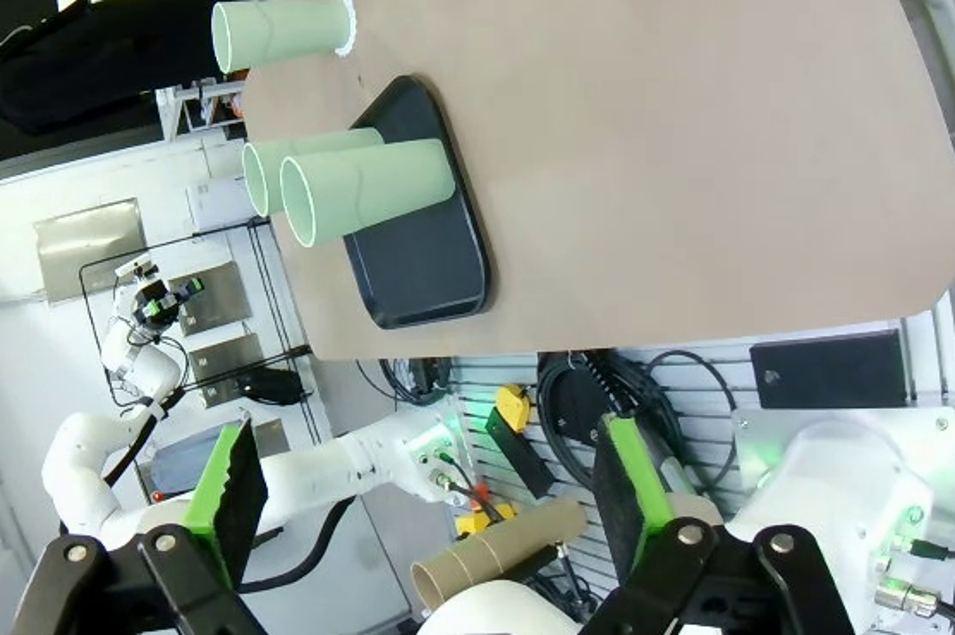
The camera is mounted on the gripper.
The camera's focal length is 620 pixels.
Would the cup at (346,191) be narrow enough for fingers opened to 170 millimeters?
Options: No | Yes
Yes
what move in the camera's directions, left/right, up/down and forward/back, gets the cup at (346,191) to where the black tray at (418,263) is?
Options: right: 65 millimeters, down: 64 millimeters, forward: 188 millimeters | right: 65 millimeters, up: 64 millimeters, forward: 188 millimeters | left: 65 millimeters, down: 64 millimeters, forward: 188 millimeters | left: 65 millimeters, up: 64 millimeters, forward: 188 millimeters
right: 65 millimeters, down: 64 millimeters, forward: 188 millimeters
